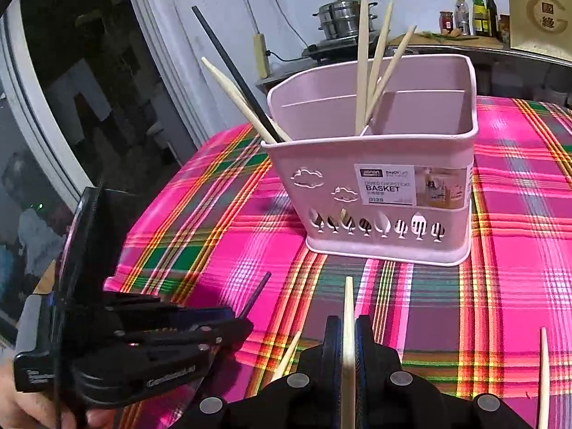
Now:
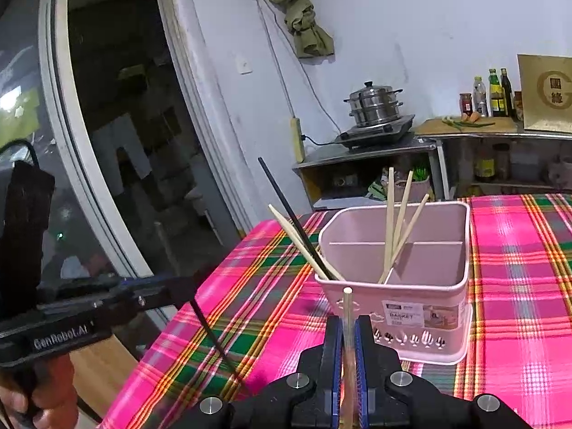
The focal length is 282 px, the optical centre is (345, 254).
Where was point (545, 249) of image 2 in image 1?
[547, 147]
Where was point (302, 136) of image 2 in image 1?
[267, 52]
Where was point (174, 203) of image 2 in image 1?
[137, 143]
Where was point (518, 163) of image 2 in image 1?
[500, 84]
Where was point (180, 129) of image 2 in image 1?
[139, 66]
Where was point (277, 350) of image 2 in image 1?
[226, 259]
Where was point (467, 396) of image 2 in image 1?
[478, 308]
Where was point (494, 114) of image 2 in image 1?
[477, 33]
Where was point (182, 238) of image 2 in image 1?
[147, 175]
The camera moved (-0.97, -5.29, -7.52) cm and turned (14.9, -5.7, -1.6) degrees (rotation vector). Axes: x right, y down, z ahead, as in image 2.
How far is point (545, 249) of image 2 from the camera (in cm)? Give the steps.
Match in image 1: (547, 147)
Lens distortion: too large to triangulate
Estimated depth ≈ 35.5 cm
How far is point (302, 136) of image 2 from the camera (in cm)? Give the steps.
Match in image 1: (267, 52)
Lens distortion: too large to triangulate
Estimated depth ≈ 138.2 cm
